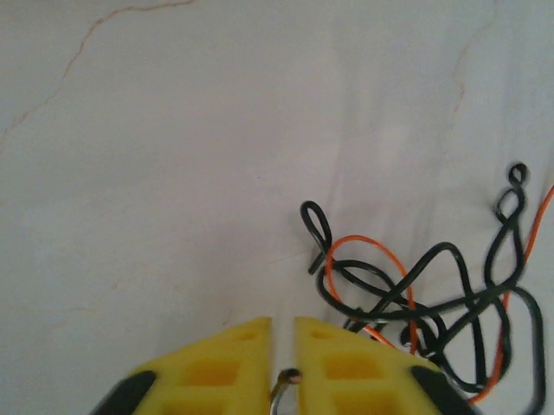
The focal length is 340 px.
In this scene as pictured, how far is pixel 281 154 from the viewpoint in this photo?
13.8 cm

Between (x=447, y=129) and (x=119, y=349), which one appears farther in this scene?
(x=447, y=129)

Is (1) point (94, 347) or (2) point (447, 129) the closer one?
(1) point (94, 347)

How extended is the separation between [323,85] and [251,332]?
10.7 cm

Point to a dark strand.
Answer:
[286, 380]

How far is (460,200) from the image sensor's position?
0.147 metres

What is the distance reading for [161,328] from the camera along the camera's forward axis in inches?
4.86

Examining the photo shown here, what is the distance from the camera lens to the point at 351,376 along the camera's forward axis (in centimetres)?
7.4

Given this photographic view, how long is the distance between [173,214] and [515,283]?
145mm

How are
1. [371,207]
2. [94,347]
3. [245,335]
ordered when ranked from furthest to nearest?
[371,207] → [94,347] → [245,335]

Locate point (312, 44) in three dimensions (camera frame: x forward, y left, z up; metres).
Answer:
(0.147, -0.015, 0.070)

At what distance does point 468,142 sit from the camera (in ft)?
0.496

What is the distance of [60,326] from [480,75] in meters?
0.203

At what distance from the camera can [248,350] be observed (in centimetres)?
7.2

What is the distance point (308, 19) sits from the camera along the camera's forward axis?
0.148 meters

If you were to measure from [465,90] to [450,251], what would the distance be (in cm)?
7.4

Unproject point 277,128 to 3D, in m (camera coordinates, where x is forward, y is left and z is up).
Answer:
(0.139, 0.000, 0.032)

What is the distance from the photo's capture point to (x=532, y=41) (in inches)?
6.41
